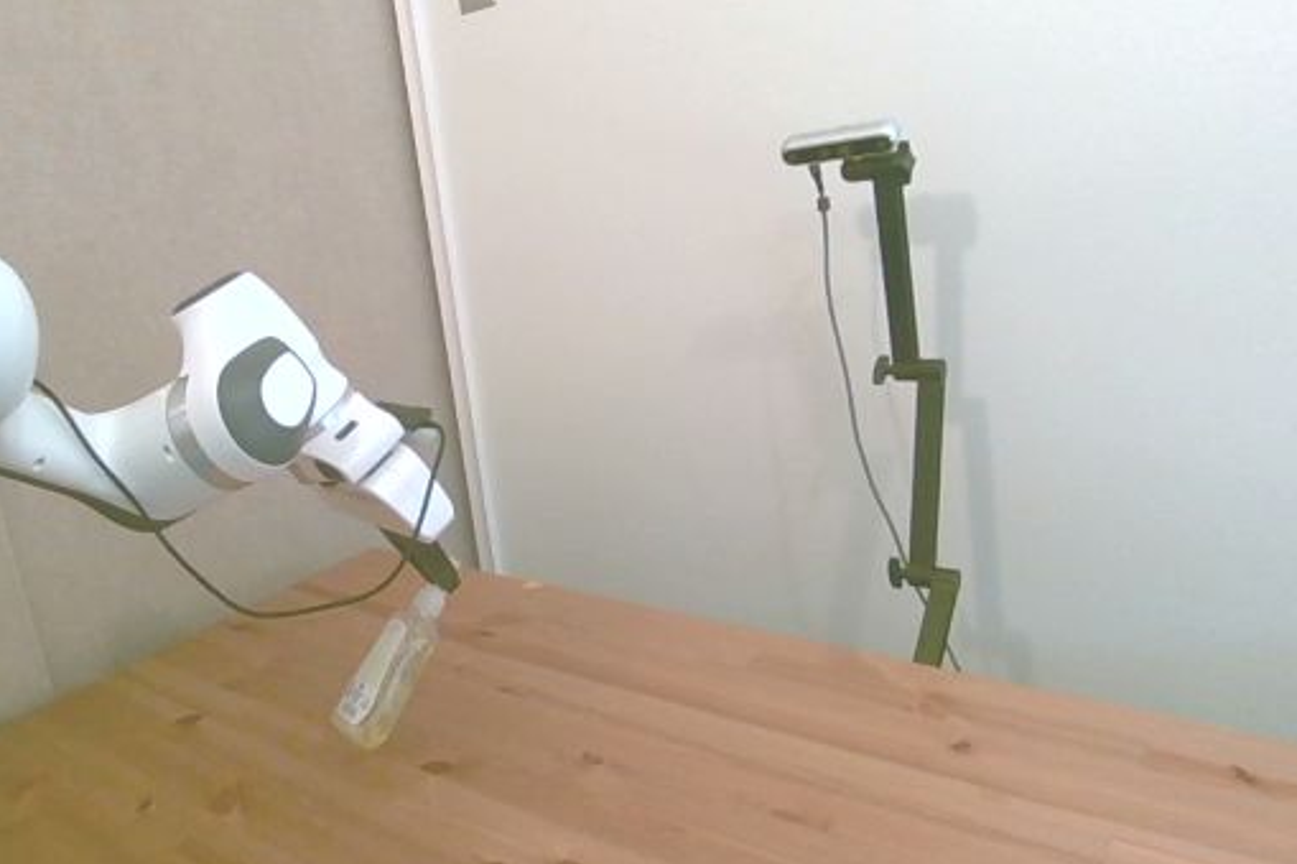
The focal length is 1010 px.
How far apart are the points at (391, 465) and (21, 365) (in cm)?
30.8
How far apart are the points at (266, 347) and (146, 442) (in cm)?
11.0
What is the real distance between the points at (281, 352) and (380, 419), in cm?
10.2
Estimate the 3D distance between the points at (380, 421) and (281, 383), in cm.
9.8
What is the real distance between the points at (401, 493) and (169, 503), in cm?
17.5
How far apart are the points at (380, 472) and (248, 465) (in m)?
0.116
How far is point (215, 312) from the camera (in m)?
0.760
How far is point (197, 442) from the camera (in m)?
0.716
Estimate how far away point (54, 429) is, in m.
0.700
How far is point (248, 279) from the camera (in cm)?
78.7
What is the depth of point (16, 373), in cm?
55.8
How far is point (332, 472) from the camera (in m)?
0.809
